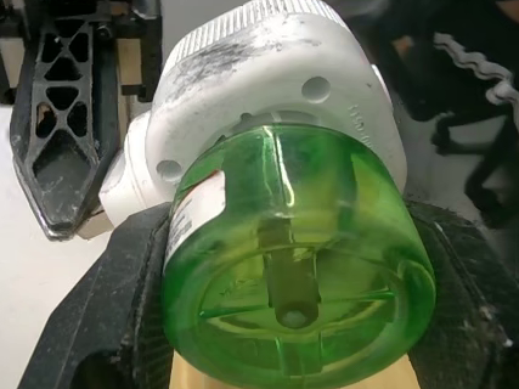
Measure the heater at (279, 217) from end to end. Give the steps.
Real size ≈ 7.8 cm
Edges: (187, 34), (360, 379)
Apparent size = √((360 - 187)² + (379 - 34)²) = 386 px
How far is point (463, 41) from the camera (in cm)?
87.5
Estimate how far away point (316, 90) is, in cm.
9.0
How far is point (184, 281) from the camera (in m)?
0.067
